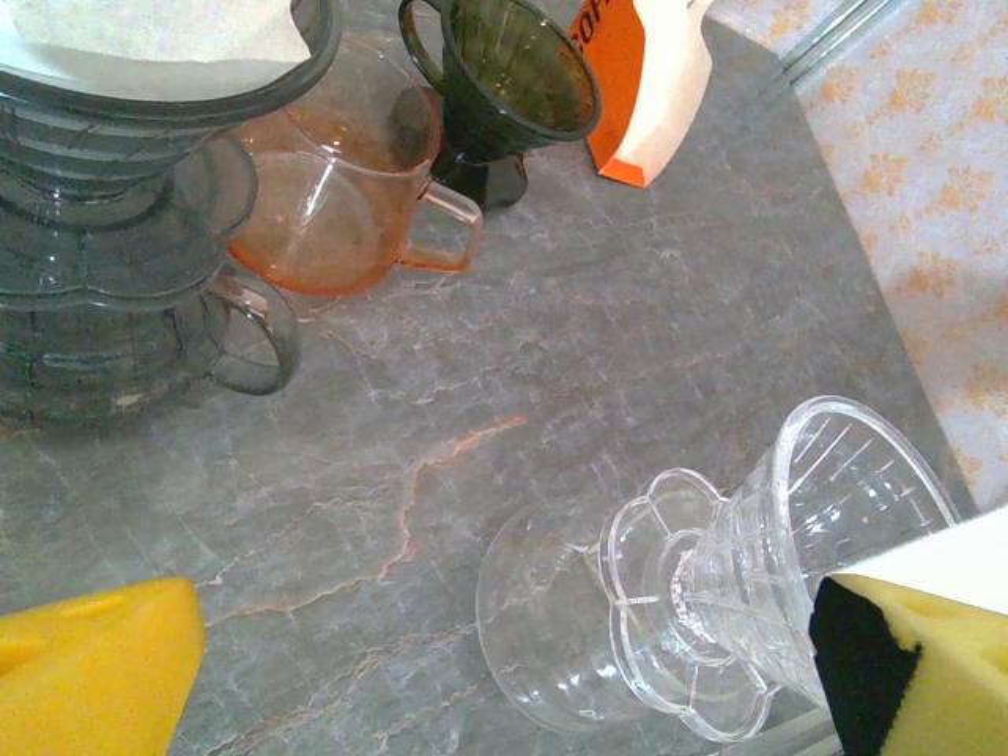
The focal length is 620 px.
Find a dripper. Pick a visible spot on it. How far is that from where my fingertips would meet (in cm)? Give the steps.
Where the fingertips would meet: pixel (504, 608), depth ≈ 9.4 cm
Dripper: pixel (673, 613), depth ≈ 22.1 cm
Ahead = object depth - fingertip depth = 22.1 - 9.4 = 12.7 cm
Right of the fingertips ≈ 6.2 cm
Down from the fingertips ≈ 4.9 cm
Straight-line distance = √(ahead² + right² + down²) = √(12.7² + 6.2² + 4.9²) = 15.0 cm
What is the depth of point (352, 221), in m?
0.279
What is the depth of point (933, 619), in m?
0.074
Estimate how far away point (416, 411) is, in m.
0.316
